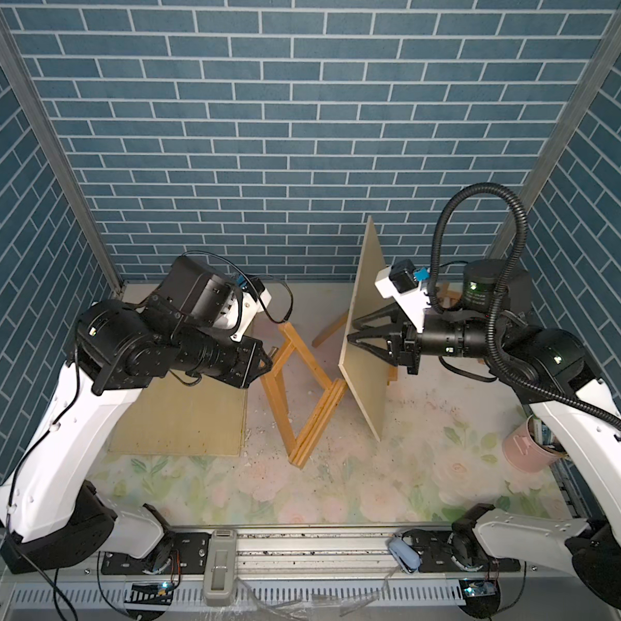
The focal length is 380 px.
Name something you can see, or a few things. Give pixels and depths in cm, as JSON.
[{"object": "grey rail handle", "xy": [221, 565], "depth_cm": 72.3}]
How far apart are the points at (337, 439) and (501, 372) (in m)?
0.54
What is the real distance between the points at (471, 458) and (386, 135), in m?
0.79
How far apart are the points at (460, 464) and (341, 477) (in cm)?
27.8
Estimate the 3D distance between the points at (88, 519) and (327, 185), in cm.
87.7
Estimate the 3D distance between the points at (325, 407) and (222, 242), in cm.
63.0
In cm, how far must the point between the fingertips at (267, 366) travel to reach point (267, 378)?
1.9
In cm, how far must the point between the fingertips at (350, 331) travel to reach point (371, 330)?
5.0
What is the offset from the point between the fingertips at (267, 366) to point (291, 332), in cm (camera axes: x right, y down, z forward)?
3.7, -5.1, 3.4
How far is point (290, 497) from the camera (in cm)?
82.4
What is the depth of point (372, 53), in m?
0.77
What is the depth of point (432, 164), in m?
0.96
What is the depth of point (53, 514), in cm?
38.0
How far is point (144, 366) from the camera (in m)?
0.36
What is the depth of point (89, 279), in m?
1.12
